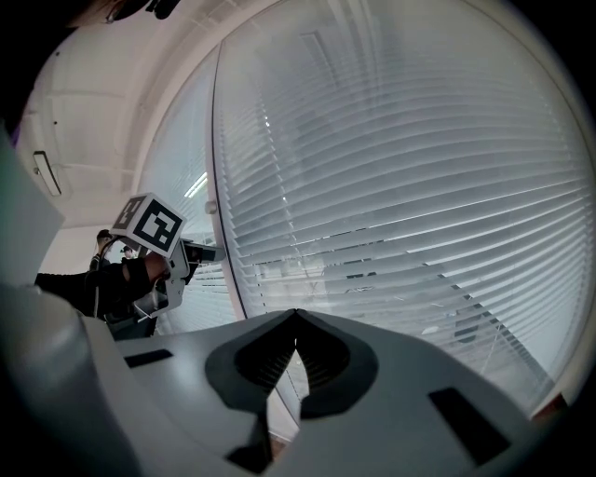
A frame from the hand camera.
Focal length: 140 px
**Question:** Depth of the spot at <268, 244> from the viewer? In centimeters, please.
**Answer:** The depth is 25.9 cm.

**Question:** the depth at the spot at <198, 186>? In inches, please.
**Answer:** 14.3 in or so.

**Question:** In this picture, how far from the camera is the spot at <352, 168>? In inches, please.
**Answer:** Looks like 7.1 in.

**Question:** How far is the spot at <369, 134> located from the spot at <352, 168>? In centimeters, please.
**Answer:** roughly 5.9 cm

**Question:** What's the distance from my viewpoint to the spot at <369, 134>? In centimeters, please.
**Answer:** Its depth is about 16.3 cm.

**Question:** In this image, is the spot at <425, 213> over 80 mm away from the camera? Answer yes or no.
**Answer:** yes

